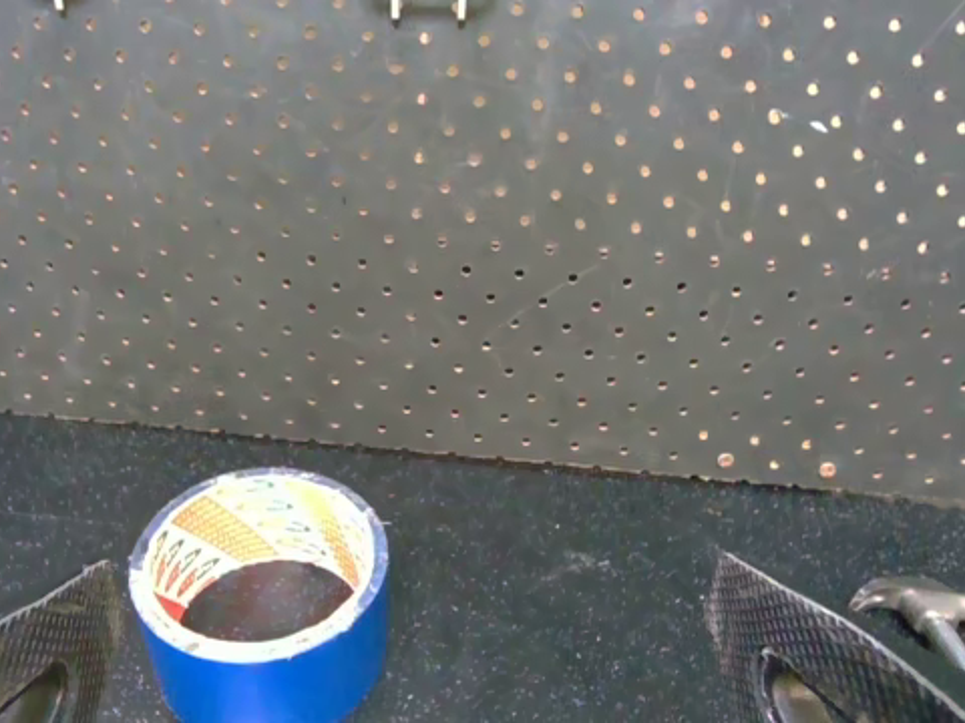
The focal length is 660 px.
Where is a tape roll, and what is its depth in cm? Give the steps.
Location: (268, 649)
Opposite edges: (131, 595), (387, 595)
Apparent span = 387 − 131 = 256 px
Physical span ≈ 8.5 cm
Depth = focal length × physical span / apparent span = 660 × 8.5 / 256 = 21.9 cm
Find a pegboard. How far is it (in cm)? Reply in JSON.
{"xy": [612, 233], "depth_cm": 30.2}
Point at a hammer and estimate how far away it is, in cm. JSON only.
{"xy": [933, 609], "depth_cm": 26.1}
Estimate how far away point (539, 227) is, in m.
0.306
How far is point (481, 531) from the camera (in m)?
0.312
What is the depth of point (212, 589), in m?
0.280
